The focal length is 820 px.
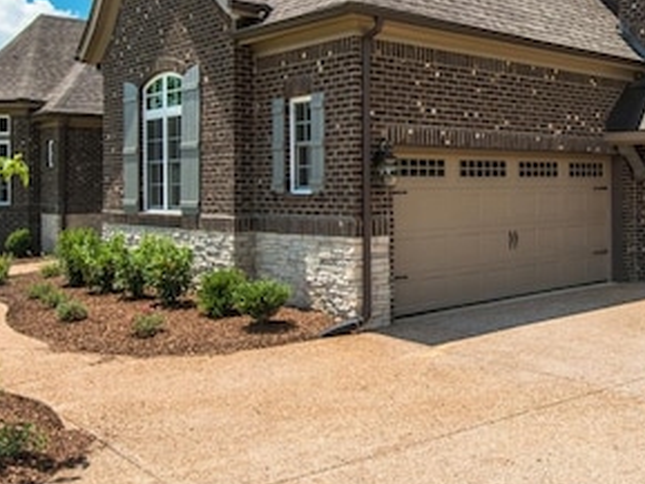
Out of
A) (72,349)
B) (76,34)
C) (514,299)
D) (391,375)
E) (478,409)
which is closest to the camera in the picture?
(478,409)

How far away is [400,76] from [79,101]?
1427cm

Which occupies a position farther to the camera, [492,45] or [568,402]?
[492,45]

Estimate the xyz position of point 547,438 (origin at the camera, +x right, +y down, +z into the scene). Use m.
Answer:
(1.67, 1.45, 6.05)

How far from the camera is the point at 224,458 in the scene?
5.98m

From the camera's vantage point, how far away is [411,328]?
415 inches

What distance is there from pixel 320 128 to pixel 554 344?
166 inches

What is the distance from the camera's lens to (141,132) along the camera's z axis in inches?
601

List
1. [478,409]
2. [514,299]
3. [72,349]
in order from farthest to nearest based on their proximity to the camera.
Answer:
[514,299], [72,349], [478,409]

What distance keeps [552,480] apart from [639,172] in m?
9.88

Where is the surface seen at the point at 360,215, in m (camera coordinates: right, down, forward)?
(0.50, -0.35, 10.55)

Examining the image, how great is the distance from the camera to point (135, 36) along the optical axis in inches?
606

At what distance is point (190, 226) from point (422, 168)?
4.25 metres

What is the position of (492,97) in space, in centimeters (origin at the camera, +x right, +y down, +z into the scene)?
(249, -213, 1172)

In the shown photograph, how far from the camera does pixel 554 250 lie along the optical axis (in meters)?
13.2

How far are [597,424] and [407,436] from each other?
1484 mm

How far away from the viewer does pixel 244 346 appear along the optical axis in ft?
32.3

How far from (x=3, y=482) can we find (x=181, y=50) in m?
9.43

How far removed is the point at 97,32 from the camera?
16668 mm

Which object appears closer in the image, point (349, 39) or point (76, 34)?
point (349, 39)

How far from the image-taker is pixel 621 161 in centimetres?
1404

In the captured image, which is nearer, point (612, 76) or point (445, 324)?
point (445, 324)

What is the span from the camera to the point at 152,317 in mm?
10808
